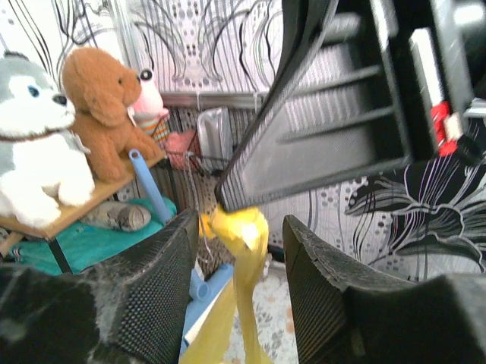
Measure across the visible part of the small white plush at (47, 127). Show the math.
Real size: about 21.8 cm
Endpoints: (47, 73), (47, 225)
Apparent size = 225 - 73 = 152 px
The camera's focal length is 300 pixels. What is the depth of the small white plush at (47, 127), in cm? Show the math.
Distance from the camera = focal length * real size / apparent size = 300 * 21.8 / 152 = 43.0 cm
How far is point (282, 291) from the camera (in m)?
0.730
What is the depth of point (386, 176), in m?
0.652
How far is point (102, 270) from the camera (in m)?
0.073
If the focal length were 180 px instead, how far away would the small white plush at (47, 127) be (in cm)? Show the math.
Distance from the camera = focal length * real size / apparent size = 180 * 21.8 / 152 = 25.8 cm
